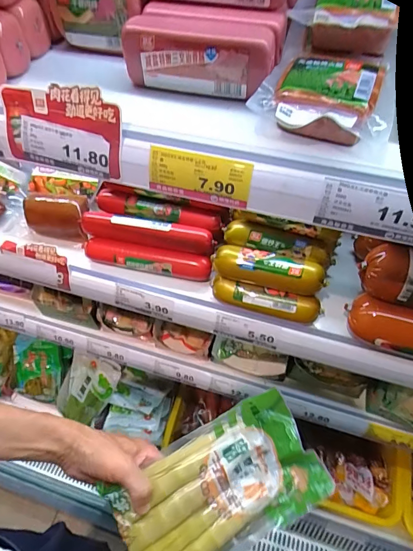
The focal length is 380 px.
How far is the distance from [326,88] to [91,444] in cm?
42.4

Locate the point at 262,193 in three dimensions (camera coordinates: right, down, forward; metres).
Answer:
(0.047, -0.068, 0.315)

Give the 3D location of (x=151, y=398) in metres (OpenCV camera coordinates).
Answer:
(-0.132, 0.296, 0.914)

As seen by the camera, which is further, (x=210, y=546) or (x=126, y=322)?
(x=126, y=322)

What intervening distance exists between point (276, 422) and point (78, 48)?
0.48 m

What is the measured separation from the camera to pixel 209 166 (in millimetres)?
318

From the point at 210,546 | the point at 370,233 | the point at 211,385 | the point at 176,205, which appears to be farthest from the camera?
the point at 211,385

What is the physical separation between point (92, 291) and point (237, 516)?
0.35 meters

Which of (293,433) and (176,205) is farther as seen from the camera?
(176,205)

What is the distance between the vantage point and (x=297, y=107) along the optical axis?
299 mm

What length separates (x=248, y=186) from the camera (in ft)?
1.04

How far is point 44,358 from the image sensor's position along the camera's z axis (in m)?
0.95

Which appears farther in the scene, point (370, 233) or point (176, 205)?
point (176, 205)

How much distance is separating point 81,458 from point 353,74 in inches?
18.18

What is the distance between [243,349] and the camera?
2.327ft

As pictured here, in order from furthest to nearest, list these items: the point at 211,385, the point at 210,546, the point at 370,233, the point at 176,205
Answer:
the point at 211,385, the point at 176,205, the point at 210,546, the point at 370,233

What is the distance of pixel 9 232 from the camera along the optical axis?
1.912 ft

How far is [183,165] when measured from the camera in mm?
323

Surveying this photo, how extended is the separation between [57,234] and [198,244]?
226 millimetres

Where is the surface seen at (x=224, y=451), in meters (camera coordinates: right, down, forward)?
(0.020, 0.201, 0.432)

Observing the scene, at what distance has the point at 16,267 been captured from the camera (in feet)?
1.89

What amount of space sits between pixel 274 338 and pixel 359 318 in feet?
0.37

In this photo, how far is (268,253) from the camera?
0.47 m
